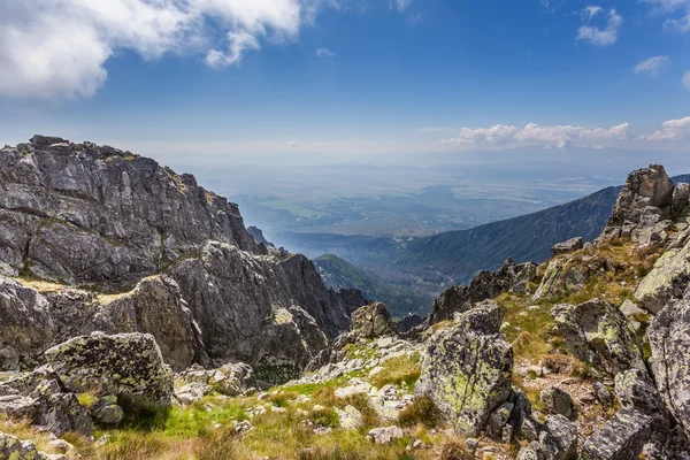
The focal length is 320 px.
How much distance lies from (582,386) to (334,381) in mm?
15757

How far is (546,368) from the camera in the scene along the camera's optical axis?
1617 centimetres

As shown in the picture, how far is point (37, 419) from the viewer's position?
986 centimetres

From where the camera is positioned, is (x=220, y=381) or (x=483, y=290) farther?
(x=483, y=290)

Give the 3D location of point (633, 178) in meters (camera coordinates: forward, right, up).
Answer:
(46.62, 42.23, 7.50)

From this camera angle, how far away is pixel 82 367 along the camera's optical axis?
12.9 m

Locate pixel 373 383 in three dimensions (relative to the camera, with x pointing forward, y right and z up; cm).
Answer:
(1844, 163, -890)

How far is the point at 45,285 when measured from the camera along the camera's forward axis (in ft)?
236

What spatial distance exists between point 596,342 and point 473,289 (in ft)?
184

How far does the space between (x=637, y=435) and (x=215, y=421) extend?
48.2 ft

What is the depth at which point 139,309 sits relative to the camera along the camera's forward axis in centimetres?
7425

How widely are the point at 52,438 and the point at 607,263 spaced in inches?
1597

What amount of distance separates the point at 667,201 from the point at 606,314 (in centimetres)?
4377

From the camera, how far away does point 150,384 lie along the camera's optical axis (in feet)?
45.2

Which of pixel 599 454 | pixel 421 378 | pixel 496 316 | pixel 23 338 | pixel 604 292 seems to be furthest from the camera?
pixel 23 338

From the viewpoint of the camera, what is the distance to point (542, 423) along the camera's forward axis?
36.6 feet

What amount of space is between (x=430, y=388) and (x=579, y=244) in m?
52.4

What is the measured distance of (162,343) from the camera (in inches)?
2916

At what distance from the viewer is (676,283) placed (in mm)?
17391

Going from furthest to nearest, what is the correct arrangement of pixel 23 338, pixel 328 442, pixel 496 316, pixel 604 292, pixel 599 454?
pixel 23 338
pixel 604 292
pixel 496 316
pixel 328 442
pixel 599 454

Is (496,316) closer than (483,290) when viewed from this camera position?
Yes

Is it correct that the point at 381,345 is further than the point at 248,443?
Yes

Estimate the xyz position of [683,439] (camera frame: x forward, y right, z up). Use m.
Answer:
(8.88, 9.46, -5.86)
